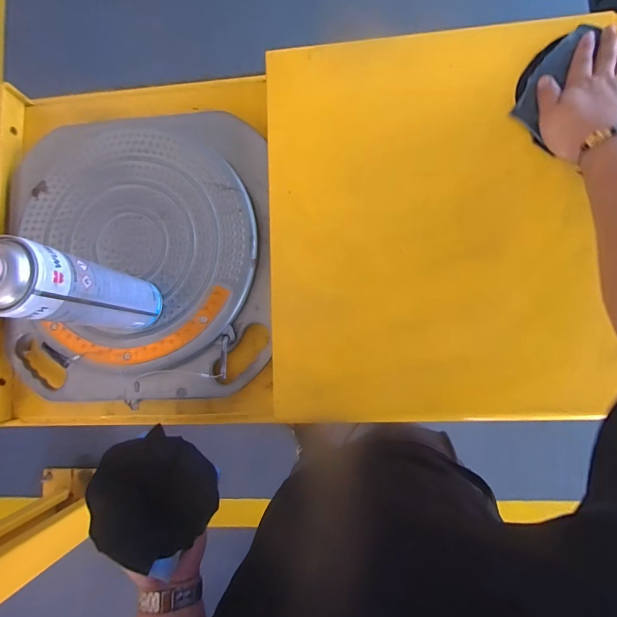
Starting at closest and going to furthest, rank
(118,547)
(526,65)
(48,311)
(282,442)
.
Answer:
(48,311), (118,547), (526,65), (282,442)

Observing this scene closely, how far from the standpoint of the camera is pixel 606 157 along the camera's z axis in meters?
0.372

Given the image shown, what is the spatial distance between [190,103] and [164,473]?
0.515 m

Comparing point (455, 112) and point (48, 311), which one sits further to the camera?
point (455, 112)

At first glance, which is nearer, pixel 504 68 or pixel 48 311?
pixel 48 311

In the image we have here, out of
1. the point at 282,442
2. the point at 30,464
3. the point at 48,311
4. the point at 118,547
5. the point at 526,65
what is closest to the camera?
the point at 48,311

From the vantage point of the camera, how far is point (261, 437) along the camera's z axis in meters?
1.020

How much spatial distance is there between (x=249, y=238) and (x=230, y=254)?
32mm

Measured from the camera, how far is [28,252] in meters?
0.287

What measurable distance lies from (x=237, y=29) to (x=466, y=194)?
8.007ft

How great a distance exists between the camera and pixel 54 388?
51.7 centimetres

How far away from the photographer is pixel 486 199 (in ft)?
1.528

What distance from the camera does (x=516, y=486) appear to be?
532mm

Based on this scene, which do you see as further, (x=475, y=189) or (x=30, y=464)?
(x=30, y=464)

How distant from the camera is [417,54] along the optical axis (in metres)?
0.488

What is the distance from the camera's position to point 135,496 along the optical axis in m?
0.424

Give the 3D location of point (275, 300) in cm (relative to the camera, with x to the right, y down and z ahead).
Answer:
(-4.2, -1.0, 46.6)

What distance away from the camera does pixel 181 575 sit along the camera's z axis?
421 mm

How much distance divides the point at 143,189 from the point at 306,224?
0.225 meters

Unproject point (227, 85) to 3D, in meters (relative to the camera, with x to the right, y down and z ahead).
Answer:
(-0.121, -0.333, 0.548)

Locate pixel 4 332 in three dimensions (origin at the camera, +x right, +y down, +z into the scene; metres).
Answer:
(-0.422, 0.033, 0.511)

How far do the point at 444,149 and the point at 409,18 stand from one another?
216.1 centimetres

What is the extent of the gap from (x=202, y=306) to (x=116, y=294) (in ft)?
0.365
